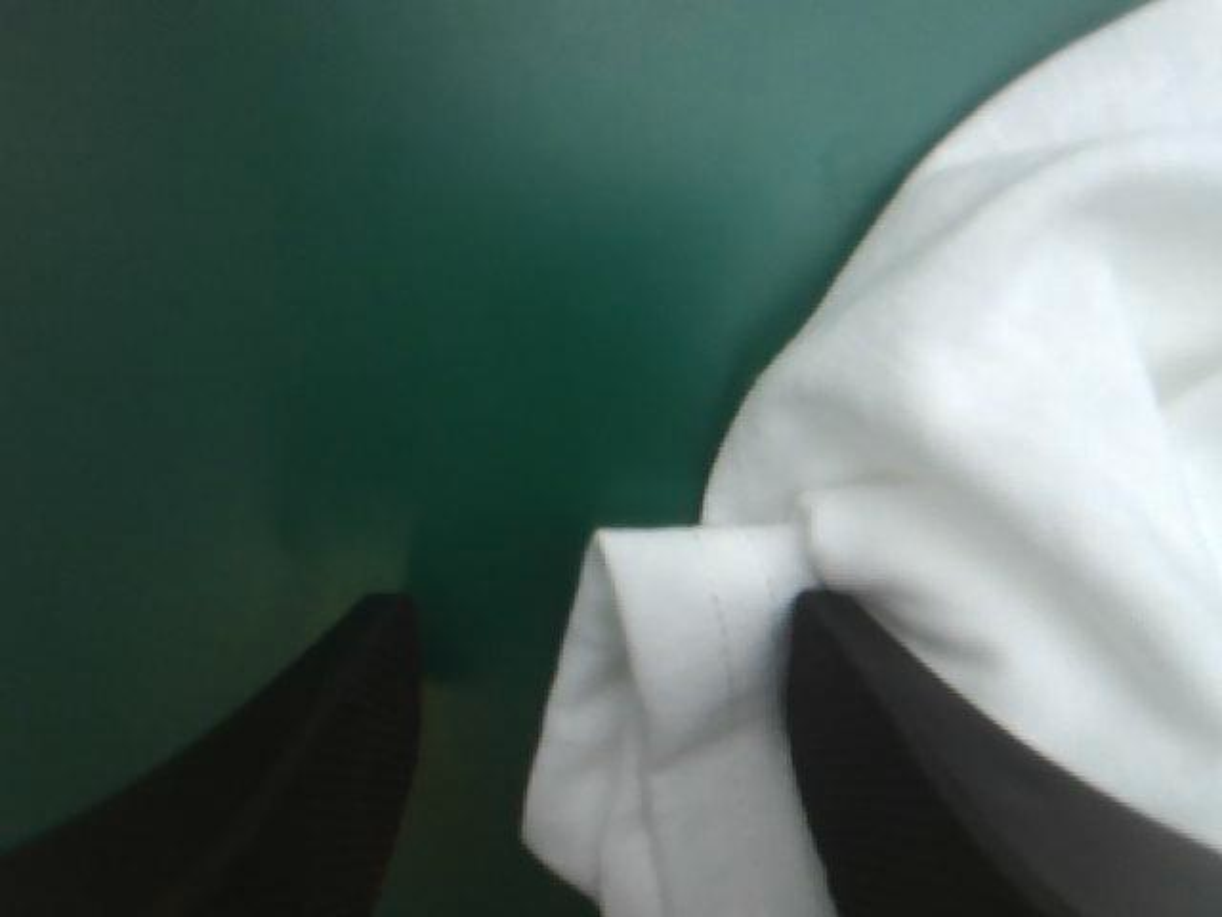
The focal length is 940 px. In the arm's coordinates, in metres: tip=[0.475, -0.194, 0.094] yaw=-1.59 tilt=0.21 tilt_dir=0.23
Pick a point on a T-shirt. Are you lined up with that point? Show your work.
T-shirt: pixel (671, 652)
Where the gripper would land: (616, 659)
Offset right in the picture ≈ 0.007 m
Offset up in the picture ≈ 0.002 m
Picture right, in the arm's axes = (cos(yaw), sin(yaw)) = (cos(-1.59), sin(-1.59)) = (-0.019, -1.000)
Picture up, in the arm's axes = (-sin(yaw), cos(yaw)) = (1.000, -0.019)
Move = offset right × picture right + offset up × picture up = 0.007 × (-0.019, -1.000) + 0.002 × (1.000, -0.019) = (0.002, -0.007) m
Target = tip + move = (0.475, -0.194) + (0.002, -0.007) = (0.477, -0.201) m
Distance to move = √(0.002² + (-0.007)²) = 0.007 m
Lined up (within 0.02 m)? 0.007 < 0.02, so yes
